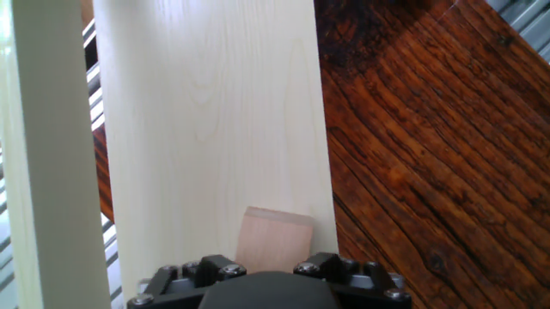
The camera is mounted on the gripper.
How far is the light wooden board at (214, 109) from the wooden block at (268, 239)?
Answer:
About 114 mm.
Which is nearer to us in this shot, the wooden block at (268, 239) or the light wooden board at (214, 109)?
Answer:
Should be the wooden block.
